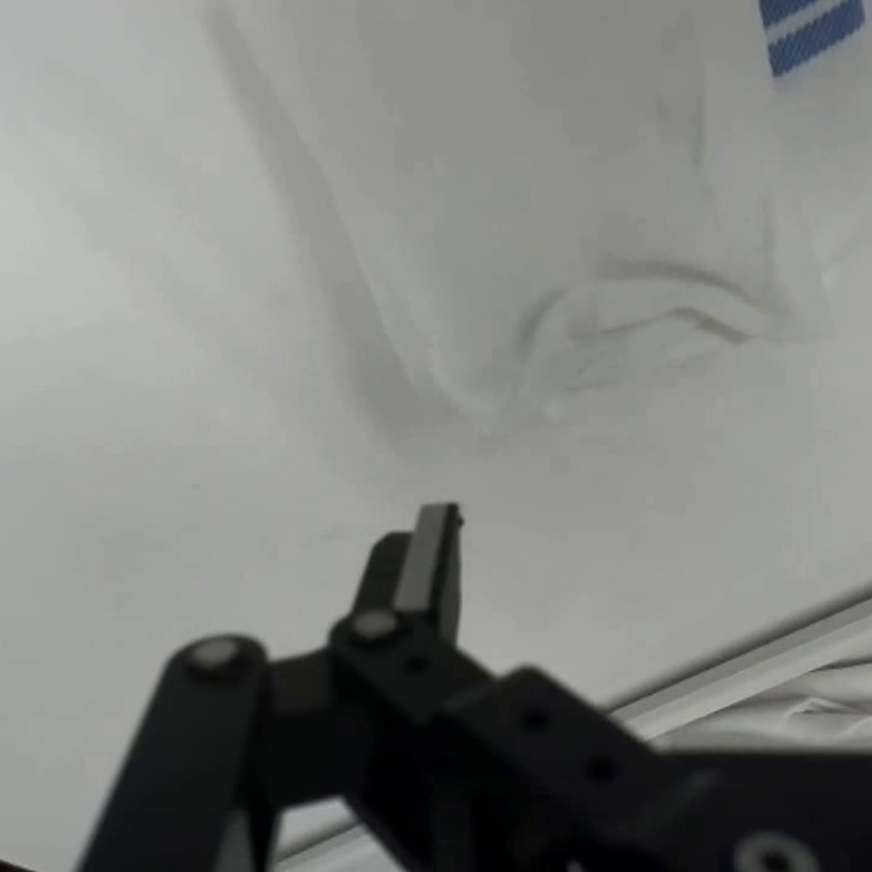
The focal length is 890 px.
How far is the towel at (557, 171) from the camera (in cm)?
31.2
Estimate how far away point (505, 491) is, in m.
0.403
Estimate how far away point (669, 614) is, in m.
0.458
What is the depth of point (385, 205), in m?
0.316
